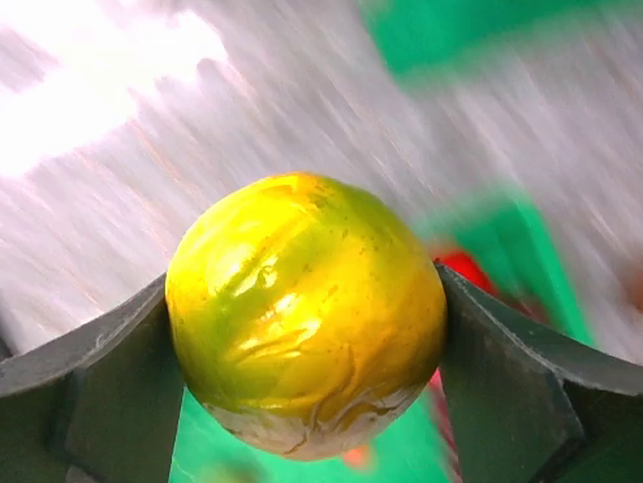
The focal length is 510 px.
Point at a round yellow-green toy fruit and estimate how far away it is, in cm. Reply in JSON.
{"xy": [306, 303], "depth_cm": 9.9}
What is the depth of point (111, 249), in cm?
40.8
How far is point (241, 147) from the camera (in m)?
0.407
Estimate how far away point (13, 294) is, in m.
0.409
